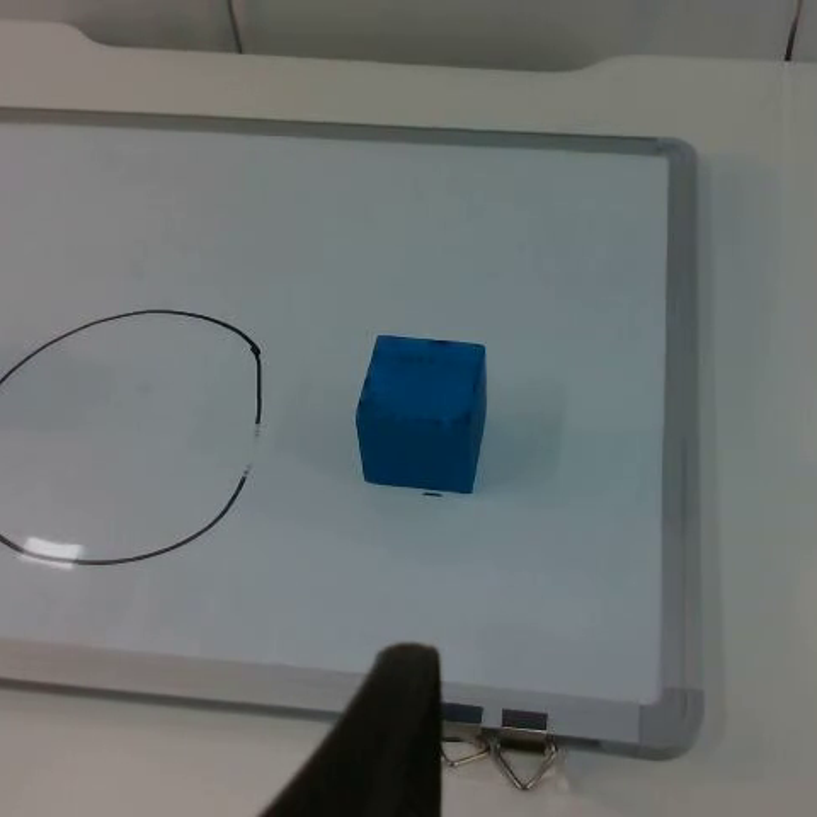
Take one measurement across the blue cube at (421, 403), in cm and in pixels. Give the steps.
Physical size ≈ 6.8 cm
Edges: (413, 487), (428, 340)
Size in pixels = √((428 − 413)² + (487 − 340)²) = 148 px
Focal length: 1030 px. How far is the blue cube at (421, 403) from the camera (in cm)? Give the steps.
Depth = focal length × physical size / size in pixels = 1030 × 6.8 / 148 = 47.3 cm
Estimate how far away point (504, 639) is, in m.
0.432
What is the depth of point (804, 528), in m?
0.470
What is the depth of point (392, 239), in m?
0.598
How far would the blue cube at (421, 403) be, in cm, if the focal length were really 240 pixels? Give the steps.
Depth = focal length × physical size / size in pixels = 240 × 6.8 / 148 = 11.0 cm
